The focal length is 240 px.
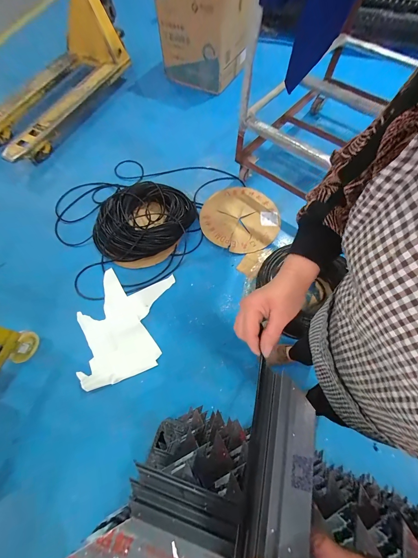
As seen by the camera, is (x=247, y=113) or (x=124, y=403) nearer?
(x=124, y=403)

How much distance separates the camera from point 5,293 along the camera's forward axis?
1348mm

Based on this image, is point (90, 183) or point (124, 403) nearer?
point (124, 403)

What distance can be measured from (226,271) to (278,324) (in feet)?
3.268

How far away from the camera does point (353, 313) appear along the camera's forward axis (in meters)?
0.257

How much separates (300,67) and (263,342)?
1068mm

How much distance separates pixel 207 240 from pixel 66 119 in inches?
50.92

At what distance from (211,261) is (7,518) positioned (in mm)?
1355

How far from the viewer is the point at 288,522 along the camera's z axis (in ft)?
0.616

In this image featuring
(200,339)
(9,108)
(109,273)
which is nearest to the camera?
(200,339)

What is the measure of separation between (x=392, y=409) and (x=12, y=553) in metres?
1.333

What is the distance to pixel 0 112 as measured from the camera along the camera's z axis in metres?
1.633

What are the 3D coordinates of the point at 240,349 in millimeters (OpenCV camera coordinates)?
(146, 336, 1113)

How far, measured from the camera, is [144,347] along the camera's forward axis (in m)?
1.107

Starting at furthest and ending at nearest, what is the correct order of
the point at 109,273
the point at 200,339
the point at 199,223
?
the point at 199,223 → the point at 109,273 → the point at 200,339

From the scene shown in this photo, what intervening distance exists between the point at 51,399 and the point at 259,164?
5.435 feet

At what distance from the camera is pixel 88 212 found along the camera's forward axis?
1.437 meters

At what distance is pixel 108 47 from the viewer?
178.6 centimetres

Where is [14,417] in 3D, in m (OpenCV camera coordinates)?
(-0.840, 0.601, 0.968)

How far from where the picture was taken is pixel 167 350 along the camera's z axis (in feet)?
3.642

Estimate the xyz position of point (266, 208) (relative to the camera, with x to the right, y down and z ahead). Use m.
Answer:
(0.338, -0.410, 1.463)

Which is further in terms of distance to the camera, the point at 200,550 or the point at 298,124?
the point at 298,124

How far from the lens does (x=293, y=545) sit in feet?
0.591
